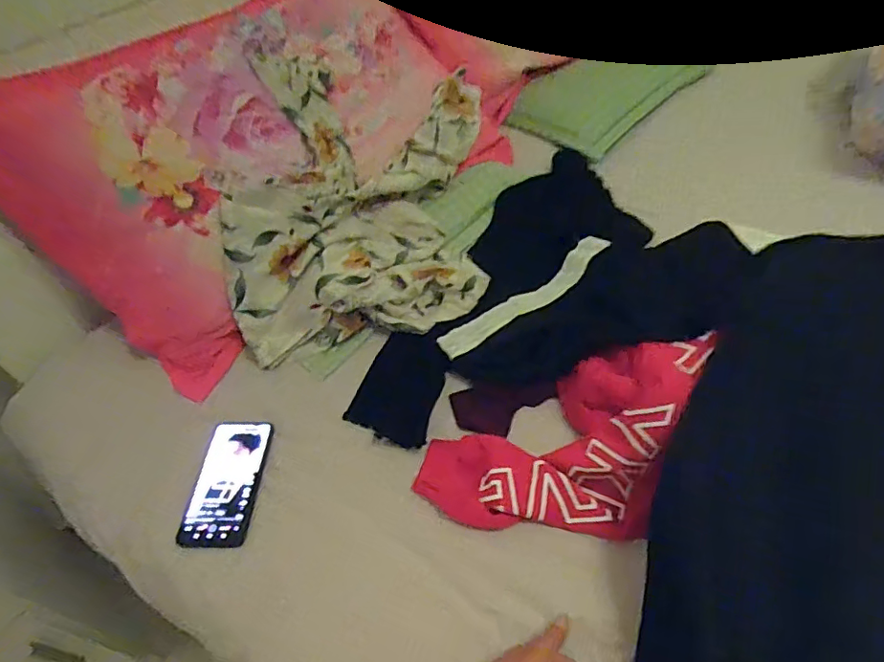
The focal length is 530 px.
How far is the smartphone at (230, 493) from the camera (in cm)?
67.2
